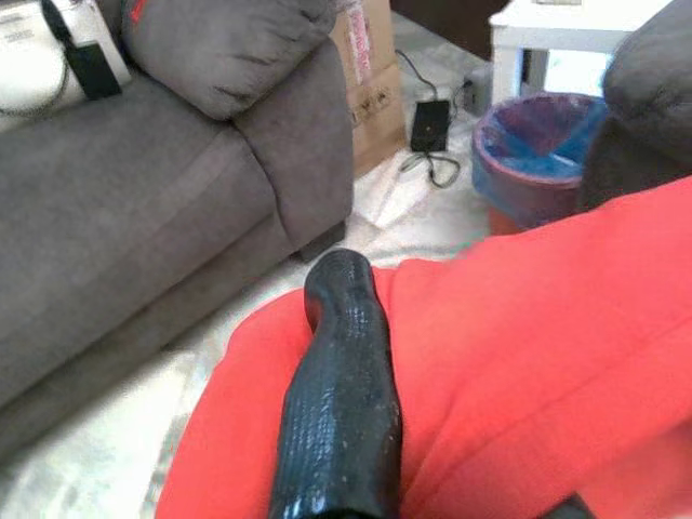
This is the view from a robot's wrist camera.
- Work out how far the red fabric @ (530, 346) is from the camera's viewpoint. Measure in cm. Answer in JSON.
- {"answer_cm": 6.1}
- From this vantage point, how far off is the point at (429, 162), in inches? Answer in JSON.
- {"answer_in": 47.1}
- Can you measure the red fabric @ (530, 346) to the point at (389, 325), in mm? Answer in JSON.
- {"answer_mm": 22}
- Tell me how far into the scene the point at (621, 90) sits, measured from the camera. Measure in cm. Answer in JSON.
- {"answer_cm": 42.1}
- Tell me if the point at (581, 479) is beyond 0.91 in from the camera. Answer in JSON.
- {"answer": true}
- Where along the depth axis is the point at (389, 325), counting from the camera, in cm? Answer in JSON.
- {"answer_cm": 7.4}
